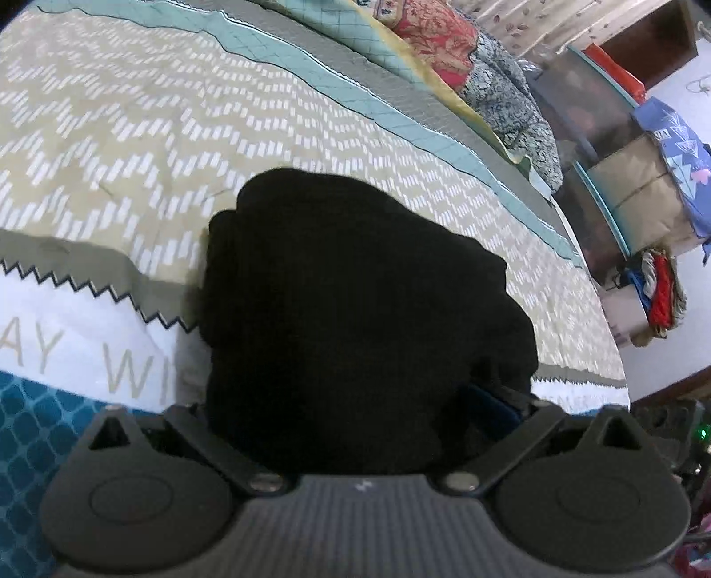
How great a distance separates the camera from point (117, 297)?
0.346ft

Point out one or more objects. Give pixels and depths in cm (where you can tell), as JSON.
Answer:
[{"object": "black pants", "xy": [355, 302]}, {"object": "patterned bedspread", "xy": [133, 125], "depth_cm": 13.5}]

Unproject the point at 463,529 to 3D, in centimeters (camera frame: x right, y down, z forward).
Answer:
(1.7, 3.9, 4.6)

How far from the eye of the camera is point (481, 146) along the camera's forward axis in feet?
1.818

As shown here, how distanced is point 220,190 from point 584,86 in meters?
1.484

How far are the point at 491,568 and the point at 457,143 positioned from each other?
534 mm

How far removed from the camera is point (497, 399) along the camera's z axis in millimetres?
112

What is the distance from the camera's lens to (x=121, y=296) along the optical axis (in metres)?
0.107

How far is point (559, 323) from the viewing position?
15.91 inches

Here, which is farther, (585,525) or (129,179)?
(129,179)

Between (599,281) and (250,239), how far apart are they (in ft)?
3.610

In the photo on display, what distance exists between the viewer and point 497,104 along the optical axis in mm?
665

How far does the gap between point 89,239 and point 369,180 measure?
22.5 cm

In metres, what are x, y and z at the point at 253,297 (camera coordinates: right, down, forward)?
(-0.040, -0.003, 0.114)

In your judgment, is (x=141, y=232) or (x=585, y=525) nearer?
(x=585, y=525)

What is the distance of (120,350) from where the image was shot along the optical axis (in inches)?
3.92

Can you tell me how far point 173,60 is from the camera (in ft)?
0.588

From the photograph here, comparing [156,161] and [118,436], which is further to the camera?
[156,161]
